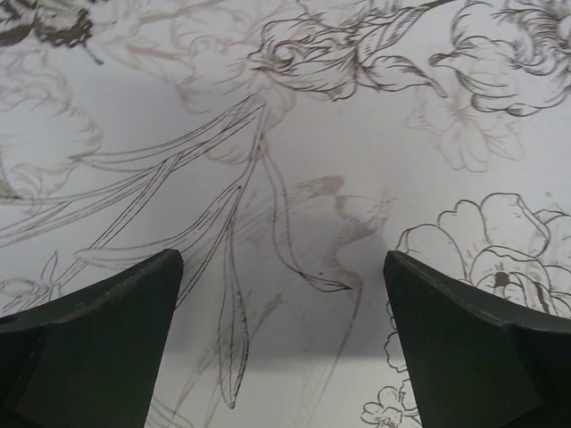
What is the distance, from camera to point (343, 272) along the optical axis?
6.09 inches

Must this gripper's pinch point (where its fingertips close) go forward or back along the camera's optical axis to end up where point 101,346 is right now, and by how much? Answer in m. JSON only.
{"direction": "back", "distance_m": 0.062}

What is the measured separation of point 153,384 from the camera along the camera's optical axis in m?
0.121

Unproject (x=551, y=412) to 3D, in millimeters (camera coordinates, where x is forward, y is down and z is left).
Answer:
(60, 34, -46)

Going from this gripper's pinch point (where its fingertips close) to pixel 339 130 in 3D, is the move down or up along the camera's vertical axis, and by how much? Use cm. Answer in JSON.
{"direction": "up", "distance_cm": 5.7}

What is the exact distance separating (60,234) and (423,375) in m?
0.159

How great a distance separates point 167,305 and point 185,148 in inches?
2.80

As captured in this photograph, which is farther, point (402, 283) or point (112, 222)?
point (112, 222)

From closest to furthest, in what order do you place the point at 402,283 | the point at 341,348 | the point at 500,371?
the point at 500,371
the point at 402,283
the point at 341,348

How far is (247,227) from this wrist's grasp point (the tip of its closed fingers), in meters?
0.018

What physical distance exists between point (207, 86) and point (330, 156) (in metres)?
0.067

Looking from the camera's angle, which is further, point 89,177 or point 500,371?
point 89,177

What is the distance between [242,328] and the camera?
0.152 meters

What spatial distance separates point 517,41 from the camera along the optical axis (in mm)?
167

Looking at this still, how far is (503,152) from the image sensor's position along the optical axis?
0.526 feet

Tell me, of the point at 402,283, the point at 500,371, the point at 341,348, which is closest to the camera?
the point at 500,371

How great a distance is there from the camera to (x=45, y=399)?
6.9cm

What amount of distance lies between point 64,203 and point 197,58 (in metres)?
0.092

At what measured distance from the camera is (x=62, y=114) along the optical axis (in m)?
0.164

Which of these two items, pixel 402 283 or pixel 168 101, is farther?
pixel 168 101

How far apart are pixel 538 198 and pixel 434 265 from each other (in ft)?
0.190

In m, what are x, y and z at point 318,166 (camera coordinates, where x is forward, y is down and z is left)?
(0.160, -0.022, -0.015)

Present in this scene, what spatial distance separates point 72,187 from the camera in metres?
0.160

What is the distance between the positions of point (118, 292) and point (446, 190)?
0.139m

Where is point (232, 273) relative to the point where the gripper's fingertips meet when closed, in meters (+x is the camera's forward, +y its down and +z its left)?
(0.005, 0.008, 0.017)

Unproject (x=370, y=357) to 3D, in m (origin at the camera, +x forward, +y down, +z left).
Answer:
(0.151, 0.061, -0.037)

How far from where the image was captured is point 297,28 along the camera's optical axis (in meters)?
0.168
